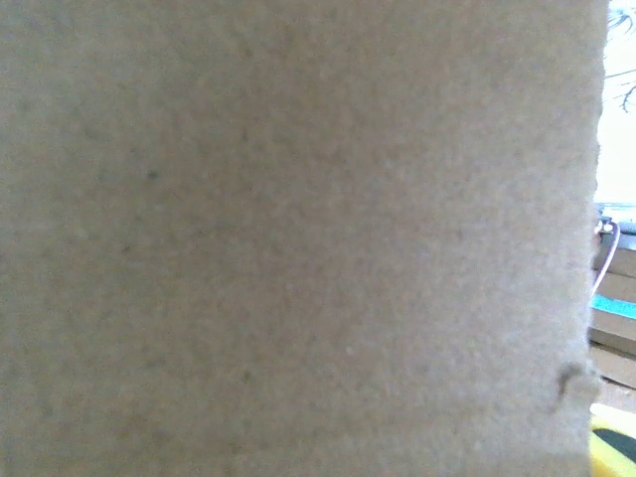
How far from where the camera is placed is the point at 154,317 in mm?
45

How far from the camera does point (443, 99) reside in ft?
0.160

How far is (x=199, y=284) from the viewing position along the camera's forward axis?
0.149ft

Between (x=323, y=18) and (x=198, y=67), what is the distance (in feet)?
0.052

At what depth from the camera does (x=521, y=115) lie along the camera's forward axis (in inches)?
1.99

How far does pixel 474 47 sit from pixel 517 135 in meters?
0.013

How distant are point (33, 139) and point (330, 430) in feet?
0.160

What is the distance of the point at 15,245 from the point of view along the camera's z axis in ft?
0.138

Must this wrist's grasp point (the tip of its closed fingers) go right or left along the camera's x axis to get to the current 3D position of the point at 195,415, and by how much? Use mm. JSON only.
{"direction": "left", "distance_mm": 16}

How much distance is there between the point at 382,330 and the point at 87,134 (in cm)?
4.2

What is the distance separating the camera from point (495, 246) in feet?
0.169

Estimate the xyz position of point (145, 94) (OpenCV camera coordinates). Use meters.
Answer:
(-0.020, -0.016, 0.043)

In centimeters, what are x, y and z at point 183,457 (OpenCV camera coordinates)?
(-1.7, 2.7, 4.7)

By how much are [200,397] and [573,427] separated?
0.171ft

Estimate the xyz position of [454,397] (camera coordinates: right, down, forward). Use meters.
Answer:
(0.018, 0.022, 0.052)

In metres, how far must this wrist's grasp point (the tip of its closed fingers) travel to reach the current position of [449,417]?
0.046

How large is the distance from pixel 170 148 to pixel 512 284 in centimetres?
4.7

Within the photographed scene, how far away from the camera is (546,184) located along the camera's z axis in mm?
52

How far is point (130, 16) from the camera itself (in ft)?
0.139

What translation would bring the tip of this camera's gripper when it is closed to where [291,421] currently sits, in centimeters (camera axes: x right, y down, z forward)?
(-0.5, -1.2, -4.5)

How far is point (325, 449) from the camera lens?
50mm
